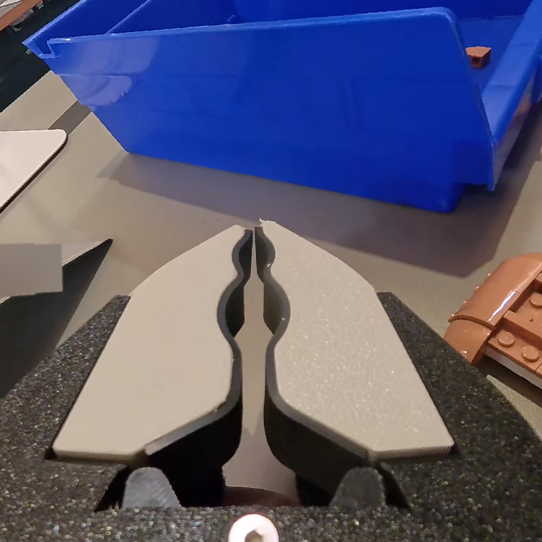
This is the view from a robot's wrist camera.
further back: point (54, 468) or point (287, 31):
point (287, 31)
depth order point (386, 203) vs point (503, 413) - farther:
point (386, 203)
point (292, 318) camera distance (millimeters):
89
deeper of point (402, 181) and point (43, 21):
point (43, 21)
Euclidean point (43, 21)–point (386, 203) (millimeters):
2012
